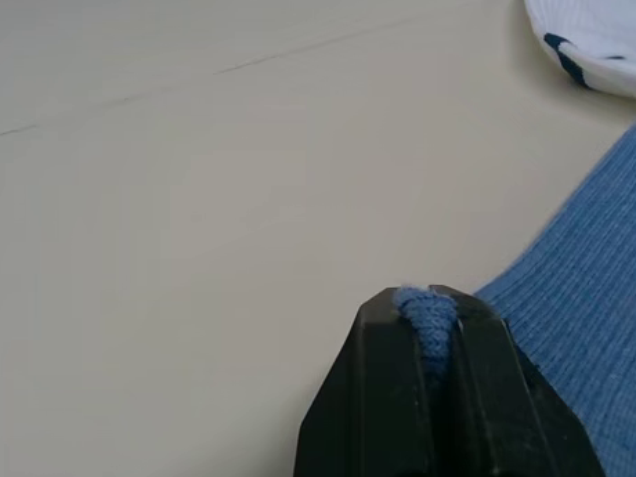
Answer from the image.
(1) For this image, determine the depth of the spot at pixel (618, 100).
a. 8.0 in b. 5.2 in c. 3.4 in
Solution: a
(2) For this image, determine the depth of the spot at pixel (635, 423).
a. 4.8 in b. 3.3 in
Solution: b
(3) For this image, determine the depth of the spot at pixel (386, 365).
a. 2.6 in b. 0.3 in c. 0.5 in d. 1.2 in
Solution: a
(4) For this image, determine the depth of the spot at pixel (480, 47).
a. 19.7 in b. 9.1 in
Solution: b
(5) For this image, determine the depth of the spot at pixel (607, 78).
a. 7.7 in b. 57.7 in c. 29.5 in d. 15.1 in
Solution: a
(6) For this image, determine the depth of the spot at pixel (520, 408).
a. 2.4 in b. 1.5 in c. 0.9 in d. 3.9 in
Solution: a
